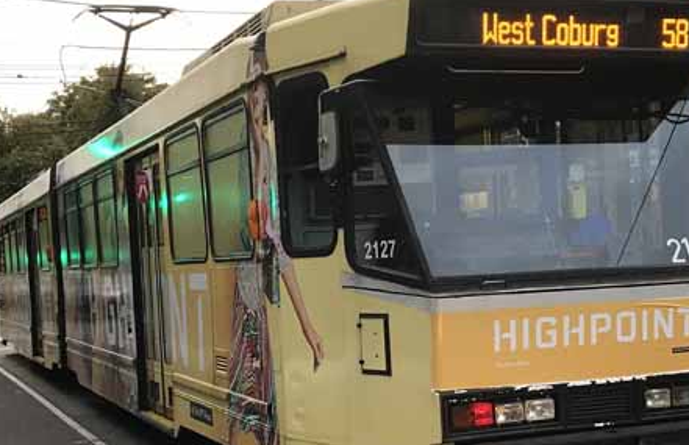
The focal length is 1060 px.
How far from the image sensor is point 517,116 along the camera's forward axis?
564 cm

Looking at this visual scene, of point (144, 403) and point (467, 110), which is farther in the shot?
point (144, 403)

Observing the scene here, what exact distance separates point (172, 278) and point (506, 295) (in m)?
4.07

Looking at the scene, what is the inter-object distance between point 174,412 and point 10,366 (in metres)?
12.5

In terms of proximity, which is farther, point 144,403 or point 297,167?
point 144,403

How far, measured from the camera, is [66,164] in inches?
536

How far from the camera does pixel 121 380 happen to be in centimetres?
1079

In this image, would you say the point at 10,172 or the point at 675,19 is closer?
the point at 675,19

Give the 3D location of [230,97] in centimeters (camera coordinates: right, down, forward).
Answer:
(-75, -82, 697)

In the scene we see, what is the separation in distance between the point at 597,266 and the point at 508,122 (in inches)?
35.6

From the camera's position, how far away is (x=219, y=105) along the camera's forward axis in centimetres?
723

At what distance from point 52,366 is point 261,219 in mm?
10562

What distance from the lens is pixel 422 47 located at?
17.6ft

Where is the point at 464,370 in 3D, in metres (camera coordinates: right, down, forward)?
(0.60, 0.74, 5.22)

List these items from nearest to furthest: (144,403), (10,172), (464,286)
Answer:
(464,286)
(144,403)
(10,172)

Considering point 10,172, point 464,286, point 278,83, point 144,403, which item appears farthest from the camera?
point 10,172

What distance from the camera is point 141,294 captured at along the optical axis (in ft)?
32.6

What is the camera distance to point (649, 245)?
5.68m

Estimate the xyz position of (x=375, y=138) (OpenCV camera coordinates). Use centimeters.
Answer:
(16, -44, 547)

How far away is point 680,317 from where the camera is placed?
563 cm

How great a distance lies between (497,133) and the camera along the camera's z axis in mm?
5607

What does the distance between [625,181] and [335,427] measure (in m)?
2.09

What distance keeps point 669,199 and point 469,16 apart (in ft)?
4.99
